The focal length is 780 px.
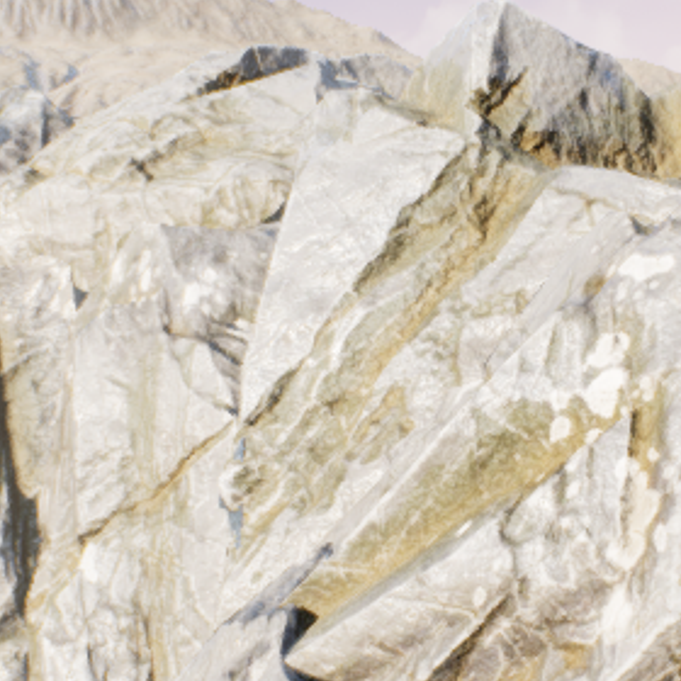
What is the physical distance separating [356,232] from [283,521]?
6.18 meters

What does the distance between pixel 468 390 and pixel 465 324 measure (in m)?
2.69

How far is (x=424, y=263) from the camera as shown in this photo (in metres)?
16.0

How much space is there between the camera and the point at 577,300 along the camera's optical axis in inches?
363

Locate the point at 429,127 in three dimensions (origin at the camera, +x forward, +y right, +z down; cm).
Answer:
(1714, 204, -457)

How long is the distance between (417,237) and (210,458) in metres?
6.28

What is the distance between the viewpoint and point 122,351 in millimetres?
20063

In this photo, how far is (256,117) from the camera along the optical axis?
25.7 m

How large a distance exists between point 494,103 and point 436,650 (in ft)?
41.8

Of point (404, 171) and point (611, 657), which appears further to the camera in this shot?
point (404, 171)

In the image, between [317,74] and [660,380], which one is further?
[317,74]

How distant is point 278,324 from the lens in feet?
54.3

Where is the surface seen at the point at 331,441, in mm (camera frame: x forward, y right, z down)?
(15345, -73, 1993)

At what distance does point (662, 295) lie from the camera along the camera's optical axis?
8.24m

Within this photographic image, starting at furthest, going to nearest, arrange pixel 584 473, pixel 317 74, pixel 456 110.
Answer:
pixel 317 74, pixel 456 110, pixel 584 473

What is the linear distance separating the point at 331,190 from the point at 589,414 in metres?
10.7

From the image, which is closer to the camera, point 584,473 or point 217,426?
point 584,473

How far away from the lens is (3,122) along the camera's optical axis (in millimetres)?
29726

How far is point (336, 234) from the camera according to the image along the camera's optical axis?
1696 cm

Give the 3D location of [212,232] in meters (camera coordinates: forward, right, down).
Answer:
(20.45, -2.98, -2.63)

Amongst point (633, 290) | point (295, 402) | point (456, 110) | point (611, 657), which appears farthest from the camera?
point (456, 110)

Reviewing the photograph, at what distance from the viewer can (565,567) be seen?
279 inches

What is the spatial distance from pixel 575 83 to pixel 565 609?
14.0 metres
